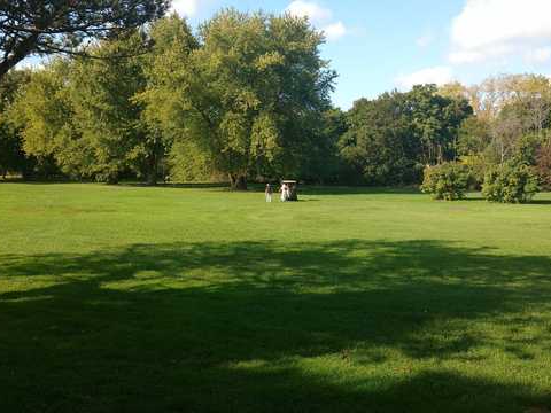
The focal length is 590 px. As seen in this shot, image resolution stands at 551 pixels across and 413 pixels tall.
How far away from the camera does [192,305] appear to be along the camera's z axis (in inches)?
338

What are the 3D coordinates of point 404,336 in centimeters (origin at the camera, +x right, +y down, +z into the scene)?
(156, 157, 708)

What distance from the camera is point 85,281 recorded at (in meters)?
10.3

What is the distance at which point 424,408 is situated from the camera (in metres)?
4.91

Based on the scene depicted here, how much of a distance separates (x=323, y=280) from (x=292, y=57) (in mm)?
46558

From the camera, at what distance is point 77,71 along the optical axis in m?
59.5

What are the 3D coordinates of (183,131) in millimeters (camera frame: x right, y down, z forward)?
(-8191, -6669, 52336)

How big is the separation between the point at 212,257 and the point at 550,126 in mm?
76887

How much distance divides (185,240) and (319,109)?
138 feet

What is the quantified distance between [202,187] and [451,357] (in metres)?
53.0

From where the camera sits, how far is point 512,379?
5641 mm

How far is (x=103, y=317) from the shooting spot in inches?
309

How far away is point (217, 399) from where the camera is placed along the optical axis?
197 inches

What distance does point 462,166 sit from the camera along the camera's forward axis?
144 feet

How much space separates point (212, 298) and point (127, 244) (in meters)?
6.71

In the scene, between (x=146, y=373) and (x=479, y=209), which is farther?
(x=479, y=209)

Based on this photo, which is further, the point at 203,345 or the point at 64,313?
the point at 64,313

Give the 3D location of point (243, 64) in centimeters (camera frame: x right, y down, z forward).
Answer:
(-278, -1251, 5201)

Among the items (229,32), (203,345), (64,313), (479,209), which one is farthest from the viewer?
(229,32)

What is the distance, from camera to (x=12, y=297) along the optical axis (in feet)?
29.4

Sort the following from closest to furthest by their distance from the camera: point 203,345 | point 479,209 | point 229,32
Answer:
point 203,345, point 479,209, point 229,32

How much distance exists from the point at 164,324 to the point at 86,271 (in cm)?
442
